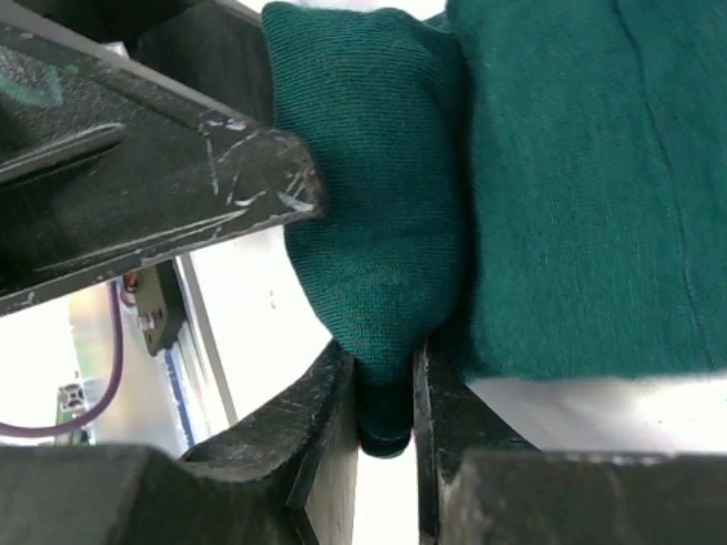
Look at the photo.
Relative to the TCP, is the teal fabric at (x=589, y=97) off to the right?
Yes.

